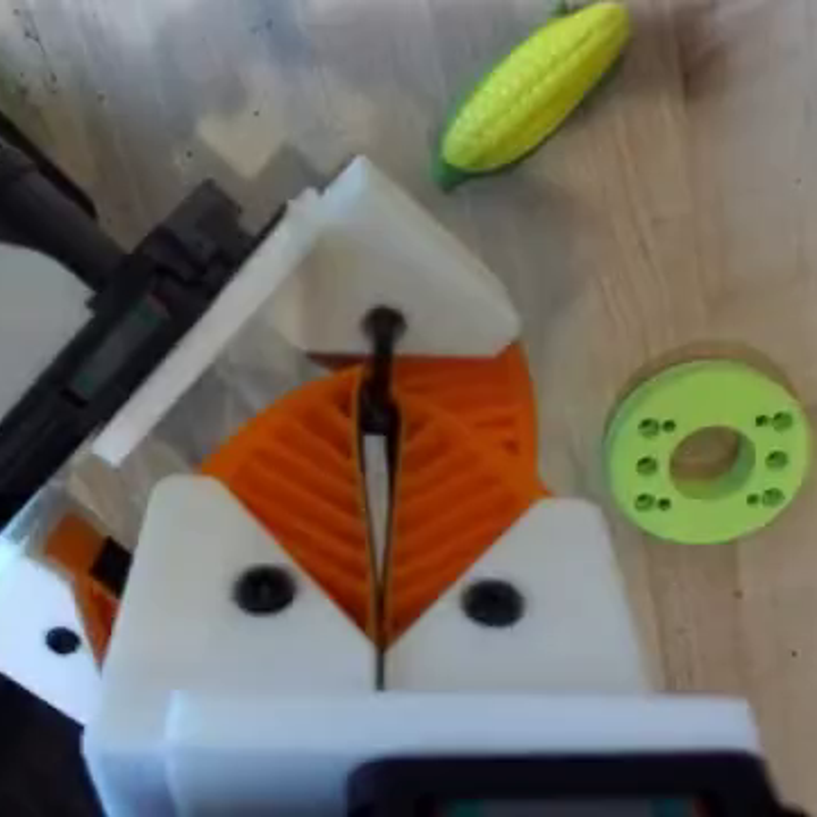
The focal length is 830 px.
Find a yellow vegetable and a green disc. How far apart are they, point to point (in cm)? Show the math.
Yellow vegetable: at (529, 89), depth ≈ 31.2 cm
Green disc: at (709, 450), depth ≈ 39.1 cm
Difference across the image ≈ 17.3 cm
Depth difference = 39.1 - 31.2 = 7.9 cm
Distance = √(difference across the image² + depth difference²) = √(17.3² + 7.9²) = 19.0 cm
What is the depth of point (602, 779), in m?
0.10
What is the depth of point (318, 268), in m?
0.19
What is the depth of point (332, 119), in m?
0.35
